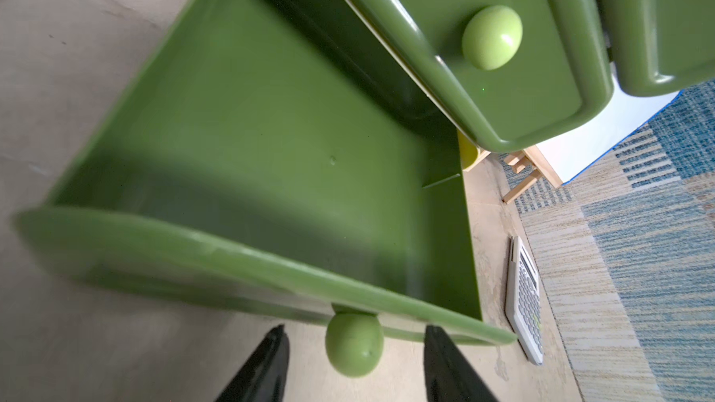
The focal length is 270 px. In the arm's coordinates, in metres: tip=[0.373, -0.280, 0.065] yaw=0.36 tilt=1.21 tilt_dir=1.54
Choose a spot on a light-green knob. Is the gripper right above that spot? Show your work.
Light-green knob: pixel (353, 345)
Where the gripper would land: (360, 339)
Error right in the picture ≈ -0.002 m
Error up in the picture ≈ -0.002 m
Picture right, in the arm's axes = (cos(yaw), sin(yaw)) = (cos(0.36), sin(0.36)) = (0.936, 0.352)
Picture up, in the arm's axes = (-sin(yaw), cos(yaw)) = (-0.352, 0.936)
Move = error right · picture right + error up · picture up = -0.002 · (0.936, 0.352) + (-0.002) · (-0.352, 0.936) = (-0.001, -0.003) m
Goal = tip + move = (0.373, -0.280) + (-0.001, -0.003) = (0.372, -0.283) m
Length of the move = √((-0.001)² + (-0.003)²) = 0.003 m
Lined up (within 0.02 m)? 0.003 < 0.02, so yes
